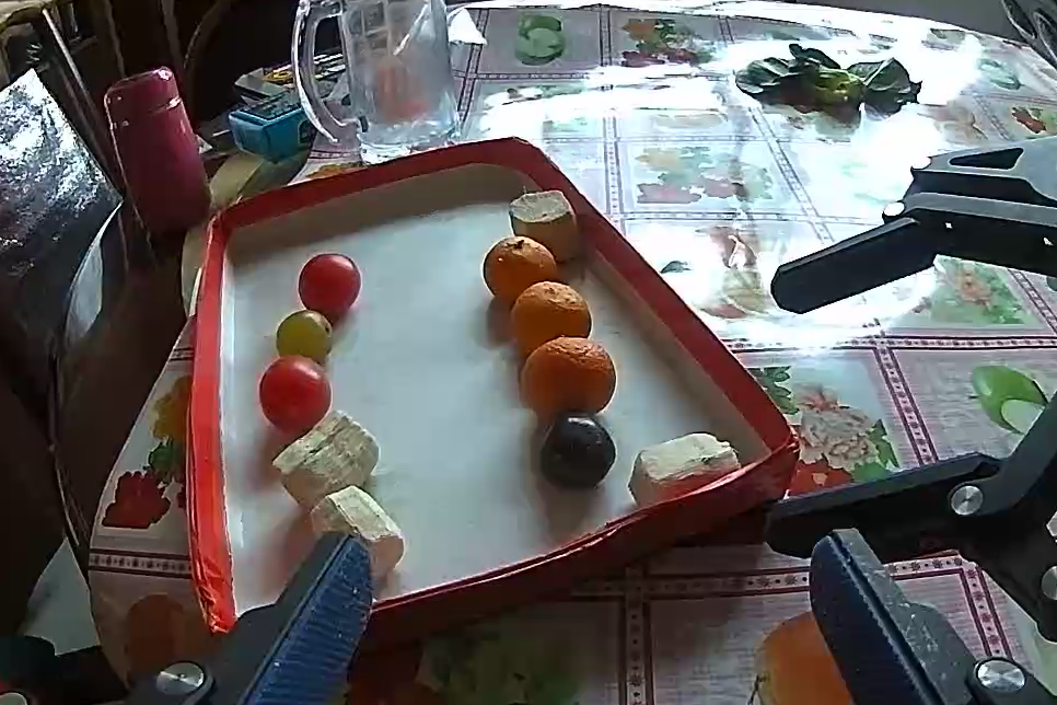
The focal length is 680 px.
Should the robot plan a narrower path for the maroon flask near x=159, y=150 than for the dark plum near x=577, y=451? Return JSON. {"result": "no"}
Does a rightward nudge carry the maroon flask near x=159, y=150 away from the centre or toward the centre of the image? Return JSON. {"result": "toward the centre"}
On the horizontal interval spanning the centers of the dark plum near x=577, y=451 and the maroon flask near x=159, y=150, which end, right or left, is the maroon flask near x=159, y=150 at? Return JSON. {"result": "left"}
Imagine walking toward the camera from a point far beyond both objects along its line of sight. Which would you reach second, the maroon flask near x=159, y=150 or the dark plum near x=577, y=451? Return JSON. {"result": "the dark plum"}
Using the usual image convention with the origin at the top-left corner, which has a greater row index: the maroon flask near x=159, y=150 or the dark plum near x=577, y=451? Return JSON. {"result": "the dark plum"}
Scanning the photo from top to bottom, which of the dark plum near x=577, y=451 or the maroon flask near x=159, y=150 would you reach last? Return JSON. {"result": "the dark plum"}
